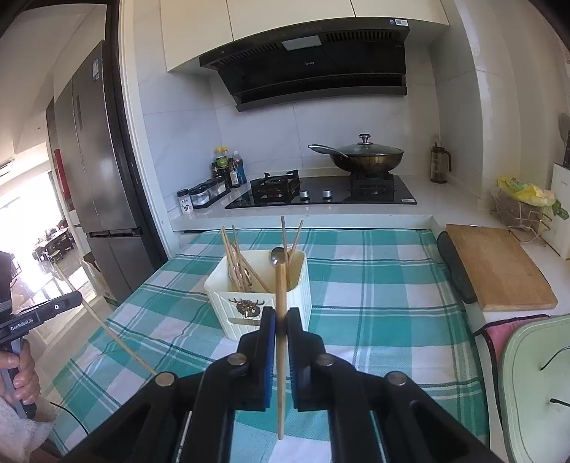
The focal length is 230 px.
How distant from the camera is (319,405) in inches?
2.29

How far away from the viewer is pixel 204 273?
63.3cm

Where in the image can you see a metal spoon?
(277,255)

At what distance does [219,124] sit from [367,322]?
133.5 cm

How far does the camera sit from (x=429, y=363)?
0.28 meters

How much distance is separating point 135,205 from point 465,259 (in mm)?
1175

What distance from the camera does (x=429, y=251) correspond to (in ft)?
1.79

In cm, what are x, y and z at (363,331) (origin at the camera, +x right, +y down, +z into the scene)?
(14.2, 17.6, 37.4)

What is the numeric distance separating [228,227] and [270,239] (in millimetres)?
212

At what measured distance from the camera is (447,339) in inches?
11.88

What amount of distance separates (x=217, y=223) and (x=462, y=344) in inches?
33.97

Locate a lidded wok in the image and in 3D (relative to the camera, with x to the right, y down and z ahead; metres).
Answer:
[363, 157], at (0.284, -0.270, 0.787)

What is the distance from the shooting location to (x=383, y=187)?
85.6 centimetres

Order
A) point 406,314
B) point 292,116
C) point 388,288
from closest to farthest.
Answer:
point 406,314
point 388,288
point 292,116

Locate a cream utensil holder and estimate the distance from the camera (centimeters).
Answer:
(299, 292), 33.7 centimeters

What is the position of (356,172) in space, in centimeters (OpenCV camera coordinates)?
(27.8, -23.3, 87.0)

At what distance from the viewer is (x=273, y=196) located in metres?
0.99

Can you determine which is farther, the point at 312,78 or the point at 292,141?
the point at 292,141

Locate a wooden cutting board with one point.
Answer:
[496, 266]

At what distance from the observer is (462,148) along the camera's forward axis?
2.322ft

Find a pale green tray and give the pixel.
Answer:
(542, 391)

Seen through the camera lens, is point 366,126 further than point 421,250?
Yes
